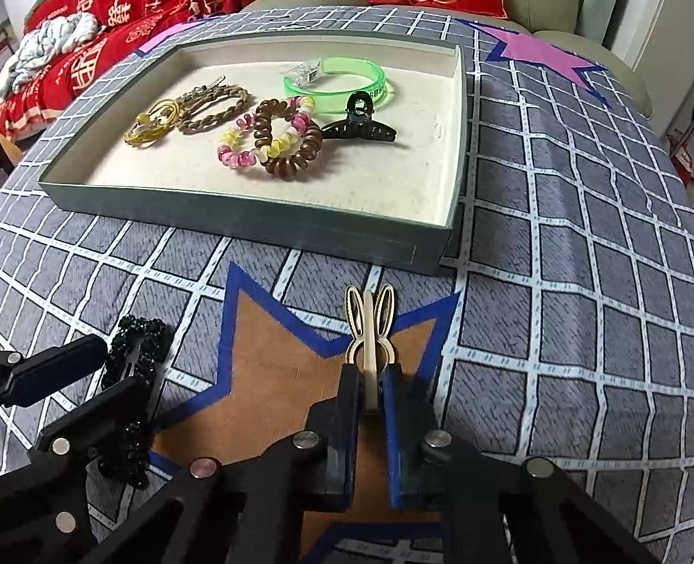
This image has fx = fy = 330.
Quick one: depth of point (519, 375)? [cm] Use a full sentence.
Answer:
The z-distance from the camera to point (519, 375) is 12.5 cm.
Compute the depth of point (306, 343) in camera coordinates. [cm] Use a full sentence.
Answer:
Point (306, 343) has a depth from the camera of 13.6 cm.
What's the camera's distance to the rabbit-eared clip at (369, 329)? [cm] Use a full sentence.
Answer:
The distance from the camera to the rabbit-eared clip at (369, 329) is 13.6 cm.
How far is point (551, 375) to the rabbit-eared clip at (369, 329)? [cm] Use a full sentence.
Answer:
The distance from point (551, 375) to the rabbit-eared clip at (369, 329) is 8.4 cm.
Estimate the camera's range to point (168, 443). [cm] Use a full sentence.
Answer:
From the look of it, point (168, 443) is 11.6 cm from the camera.
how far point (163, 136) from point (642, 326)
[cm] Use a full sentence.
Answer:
The actual distance between point (163, 136) and point (642, 326) is close to 34.7 cm.
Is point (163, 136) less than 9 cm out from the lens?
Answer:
No
